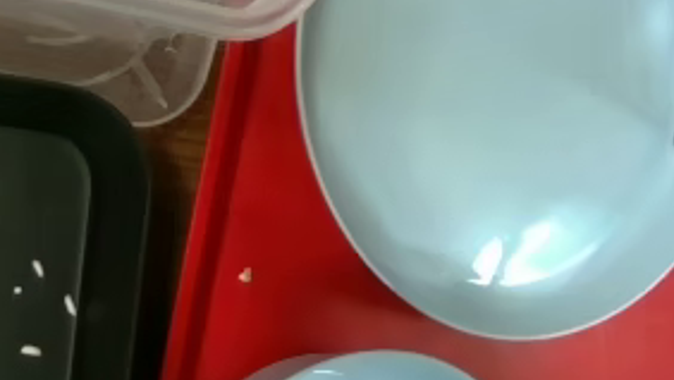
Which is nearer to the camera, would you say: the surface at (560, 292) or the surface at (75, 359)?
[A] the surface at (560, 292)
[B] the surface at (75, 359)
B
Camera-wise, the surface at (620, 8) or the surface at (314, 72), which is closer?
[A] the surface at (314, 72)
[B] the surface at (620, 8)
A
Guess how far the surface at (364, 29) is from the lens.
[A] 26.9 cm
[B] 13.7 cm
A
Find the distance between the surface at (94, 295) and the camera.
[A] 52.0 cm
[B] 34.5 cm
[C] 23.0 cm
C
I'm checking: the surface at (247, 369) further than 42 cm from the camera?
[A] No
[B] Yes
A
